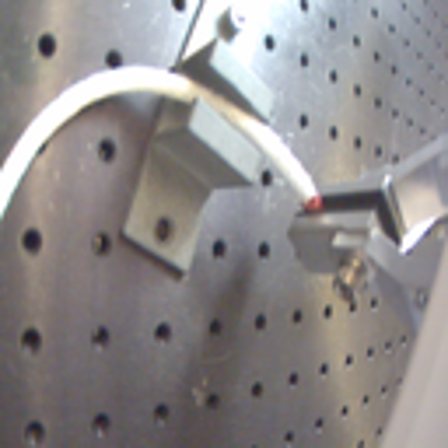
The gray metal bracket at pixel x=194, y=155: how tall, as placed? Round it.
3 centimetres
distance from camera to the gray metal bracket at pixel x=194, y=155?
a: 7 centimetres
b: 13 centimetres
b
